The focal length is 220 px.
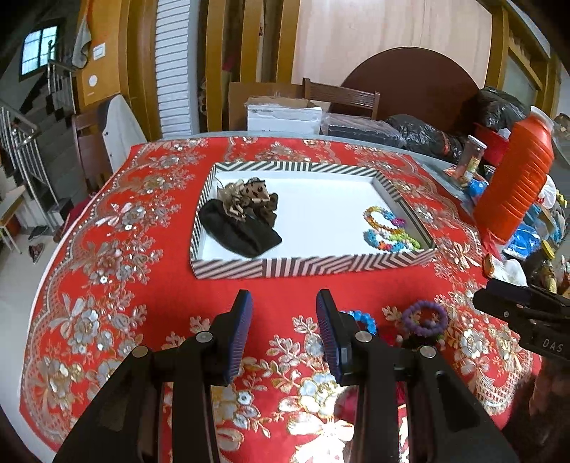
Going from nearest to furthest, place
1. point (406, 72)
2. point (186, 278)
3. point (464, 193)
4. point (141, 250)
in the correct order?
point (186, 278) < point (141, 250) < point (464, 193) < point (406, 72)

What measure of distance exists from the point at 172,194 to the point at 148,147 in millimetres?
293

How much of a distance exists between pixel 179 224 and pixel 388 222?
340 millimetres

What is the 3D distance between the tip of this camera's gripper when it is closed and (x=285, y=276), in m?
0.125

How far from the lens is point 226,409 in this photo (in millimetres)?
145

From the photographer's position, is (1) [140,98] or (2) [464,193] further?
(1) [140,98]

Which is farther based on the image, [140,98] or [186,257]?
[140,98]

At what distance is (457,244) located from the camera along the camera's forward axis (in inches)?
12.96

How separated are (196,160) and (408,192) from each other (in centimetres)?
49.5

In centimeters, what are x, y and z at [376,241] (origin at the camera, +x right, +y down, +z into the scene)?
(13.1, 0.3, 29.9)

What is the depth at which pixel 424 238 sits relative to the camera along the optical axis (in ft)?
0.955

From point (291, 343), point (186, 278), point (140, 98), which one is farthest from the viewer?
point (140, 98)

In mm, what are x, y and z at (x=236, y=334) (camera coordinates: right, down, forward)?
(-20, 39, 81)

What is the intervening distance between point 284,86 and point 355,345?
42.76 inches

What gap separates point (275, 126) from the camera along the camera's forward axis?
2.229 feet

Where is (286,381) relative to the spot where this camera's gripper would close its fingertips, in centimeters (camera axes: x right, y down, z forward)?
(0.2, 9.6, 4.1)

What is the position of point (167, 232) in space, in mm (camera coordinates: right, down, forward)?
(-174, -10, 290)

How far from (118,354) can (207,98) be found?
1.127 meters

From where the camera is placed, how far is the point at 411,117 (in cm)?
77.5

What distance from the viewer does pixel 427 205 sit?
0.412 meters

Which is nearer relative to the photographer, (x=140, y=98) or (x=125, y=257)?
(x=125, y=257)

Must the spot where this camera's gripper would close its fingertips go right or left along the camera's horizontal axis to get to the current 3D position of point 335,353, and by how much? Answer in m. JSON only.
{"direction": "right", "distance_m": 0.018}

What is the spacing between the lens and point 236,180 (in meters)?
0.389

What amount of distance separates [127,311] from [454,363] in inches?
15.57

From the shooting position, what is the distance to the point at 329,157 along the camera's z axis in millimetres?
516

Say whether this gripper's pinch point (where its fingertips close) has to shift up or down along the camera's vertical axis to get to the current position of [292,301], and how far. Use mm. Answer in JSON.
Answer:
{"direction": "down", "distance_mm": 33}

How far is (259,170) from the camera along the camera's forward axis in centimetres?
38.7
